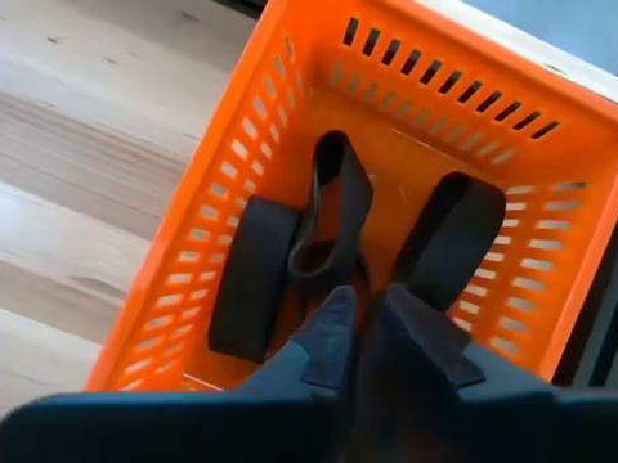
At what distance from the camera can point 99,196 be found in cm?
16.4

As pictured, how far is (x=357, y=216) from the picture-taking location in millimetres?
136

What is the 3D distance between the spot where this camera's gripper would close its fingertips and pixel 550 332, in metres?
0.053

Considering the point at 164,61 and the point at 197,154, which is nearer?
the point at 197,154

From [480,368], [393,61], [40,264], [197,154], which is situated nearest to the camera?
[480,368]

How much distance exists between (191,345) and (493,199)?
122 millimetres

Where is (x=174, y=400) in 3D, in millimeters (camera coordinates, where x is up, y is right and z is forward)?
(-14, -11, 35)

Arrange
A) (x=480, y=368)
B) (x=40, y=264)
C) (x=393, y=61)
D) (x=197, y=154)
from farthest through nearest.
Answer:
(x=40, y=264), (x=393, y=61), (x=197, y=154), (x=480, y=368)

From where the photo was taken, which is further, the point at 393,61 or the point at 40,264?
the point at 40,264

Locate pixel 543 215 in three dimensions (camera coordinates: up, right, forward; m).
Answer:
(0.006, 0.080, 0.138)

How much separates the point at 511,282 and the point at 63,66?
0.183m

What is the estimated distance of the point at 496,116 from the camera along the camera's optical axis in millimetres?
136

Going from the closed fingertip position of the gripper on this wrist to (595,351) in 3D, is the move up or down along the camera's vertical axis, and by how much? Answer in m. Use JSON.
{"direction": "down", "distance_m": 0.027}

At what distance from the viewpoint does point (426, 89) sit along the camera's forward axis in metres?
0.137

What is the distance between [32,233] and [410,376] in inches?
6.05

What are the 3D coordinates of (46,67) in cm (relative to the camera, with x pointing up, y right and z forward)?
(6.3, -10.0, 16.4)

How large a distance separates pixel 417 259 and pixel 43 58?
160 mm

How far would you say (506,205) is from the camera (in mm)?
159

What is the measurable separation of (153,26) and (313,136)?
76 millimetres

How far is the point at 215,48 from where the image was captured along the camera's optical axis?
0.167m

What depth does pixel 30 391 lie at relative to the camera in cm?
16.2

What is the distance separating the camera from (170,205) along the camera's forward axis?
0.109m

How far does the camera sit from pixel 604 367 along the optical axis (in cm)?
15.3

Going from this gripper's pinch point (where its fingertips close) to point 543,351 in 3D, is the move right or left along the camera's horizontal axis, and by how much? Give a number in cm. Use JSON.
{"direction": "right", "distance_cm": 4.9}

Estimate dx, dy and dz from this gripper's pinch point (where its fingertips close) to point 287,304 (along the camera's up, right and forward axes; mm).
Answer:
(-7, -24, 41)

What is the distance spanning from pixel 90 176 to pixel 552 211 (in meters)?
0.168
